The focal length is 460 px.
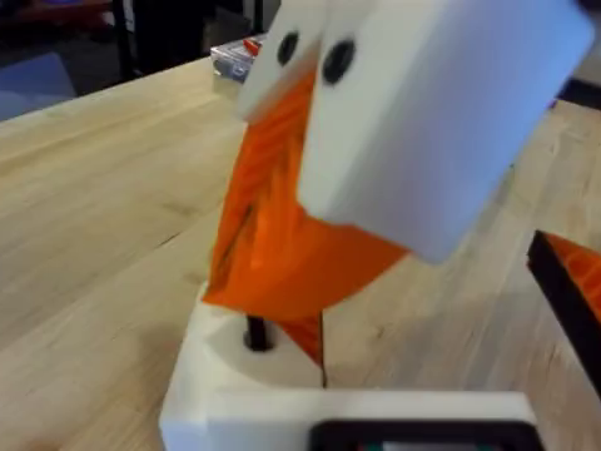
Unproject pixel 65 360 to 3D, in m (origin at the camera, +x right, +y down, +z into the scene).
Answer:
(-0.163, 0.093, 0.323)

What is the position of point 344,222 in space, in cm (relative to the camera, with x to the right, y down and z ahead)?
(0.9, -0.1, 9.2)

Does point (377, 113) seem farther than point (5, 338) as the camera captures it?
No

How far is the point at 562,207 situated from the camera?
0.543 meters

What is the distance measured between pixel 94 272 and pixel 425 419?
1.169ft

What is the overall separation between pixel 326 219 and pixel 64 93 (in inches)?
68.89

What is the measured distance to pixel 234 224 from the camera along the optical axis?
6.03 inches

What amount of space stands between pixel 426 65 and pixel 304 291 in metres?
0.059

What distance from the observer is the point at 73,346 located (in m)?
0.333

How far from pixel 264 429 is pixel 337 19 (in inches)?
3.79

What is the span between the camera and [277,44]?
0.158 m

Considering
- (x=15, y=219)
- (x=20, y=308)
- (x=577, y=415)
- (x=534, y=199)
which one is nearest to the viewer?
(x=577, y=415)

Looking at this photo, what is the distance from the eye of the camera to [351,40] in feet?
0.328

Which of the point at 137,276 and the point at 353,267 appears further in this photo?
the point at 137,276

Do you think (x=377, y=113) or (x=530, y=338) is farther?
(x=530, y=338)

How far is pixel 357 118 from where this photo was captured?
0.089m

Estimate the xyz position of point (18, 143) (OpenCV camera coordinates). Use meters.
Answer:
(-0.329, -0.096, 0.548)

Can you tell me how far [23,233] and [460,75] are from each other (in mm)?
442

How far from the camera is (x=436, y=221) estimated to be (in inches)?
3.79

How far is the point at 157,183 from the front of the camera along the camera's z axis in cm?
50.7

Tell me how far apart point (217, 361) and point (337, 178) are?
2.39 inches

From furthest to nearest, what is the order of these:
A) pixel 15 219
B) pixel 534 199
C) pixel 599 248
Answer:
pixel 534 199 → pixel 599 248 → pixel 15 219

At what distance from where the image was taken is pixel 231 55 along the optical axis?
0.743m
